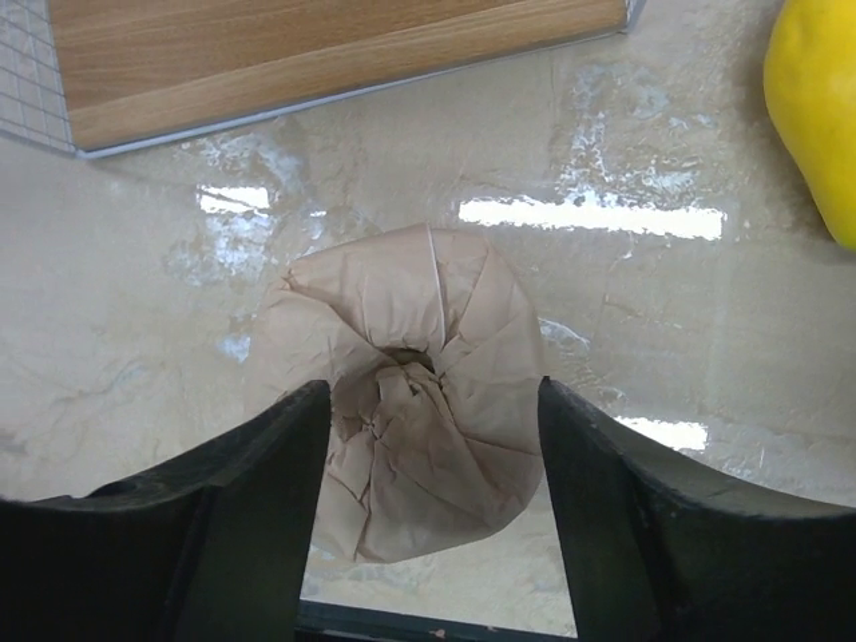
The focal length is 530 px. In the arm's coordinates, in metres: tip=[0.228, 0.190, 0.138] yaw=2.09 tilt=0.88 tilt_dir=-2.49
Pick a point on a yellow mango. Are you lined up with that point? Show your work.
Yellow mango: pixel (816, 121)
Spot straight below the gripper: (442, 386)
Offset right in the image ≈ 0.140 m
Offset up in the image ≈ 0.101 m
Image right, in the arm's axes = (cos(yaw), sin(yaw)) = (cos(2.09), sin(2.09)) = (-0.496, 0.868)
Image up, in the arm's axes = (-sin(yaw), cos(yaw)) = (-0.868, -0.496)
Move = offset right × image right + offset up × image up = 0.140 × (-0.496, 0.868) + 0.101 × (-0.868, -0.496) = (-0.157, 0.071) m
New position = tip + move = (0.228, 0.190) + (-0.157, 0.071) = (0.071, 0.261) m
Length of the move = √((-0.157)² + 0.071²) = 0.172 m
Lined up (within 0.02 m)? 0.172 ≥ 0.02, so no
